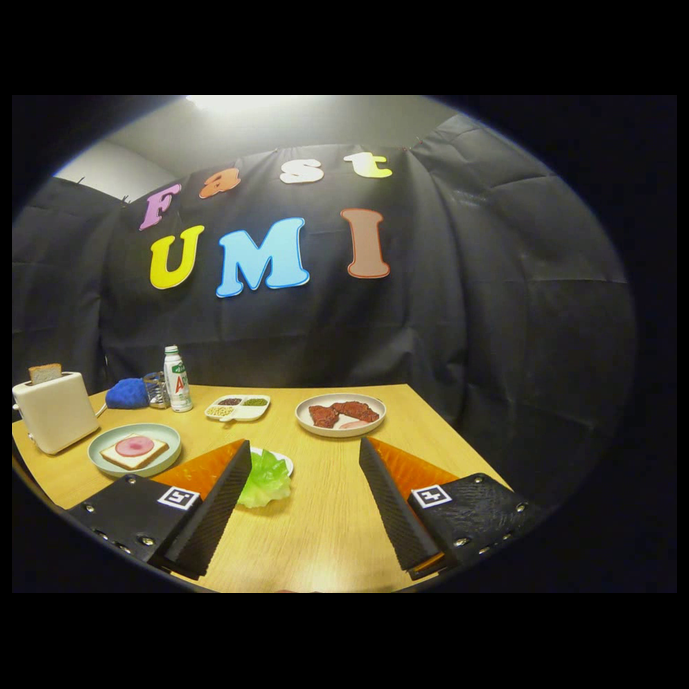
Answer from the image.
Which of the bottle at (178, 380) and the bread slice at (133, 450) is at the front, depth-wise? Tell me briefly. I'd say the bread slice.
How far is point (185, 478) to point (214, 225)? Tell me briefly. The distance is about 0.988 metres.
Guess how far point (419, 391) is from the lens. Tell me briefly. It's about 0.793 metres away.
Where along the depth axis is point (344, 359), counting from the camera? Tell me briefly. 0.780 metres.
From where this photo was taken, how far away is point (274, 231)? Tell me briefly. About 0.688 metres from the camera.
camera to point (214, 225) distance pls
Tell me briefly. It's roughly 0.687 metres from the lens.
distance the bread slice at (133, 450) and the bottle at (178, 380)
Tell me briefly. Roughly 0.278 metres.
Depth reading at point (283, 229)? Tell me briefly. I'd estimate 0.689 metres.
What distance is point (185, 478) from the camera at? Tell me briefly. Looks like 0.069 metres.
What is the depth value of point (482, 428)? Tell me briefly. It's about 0.620 metres away.
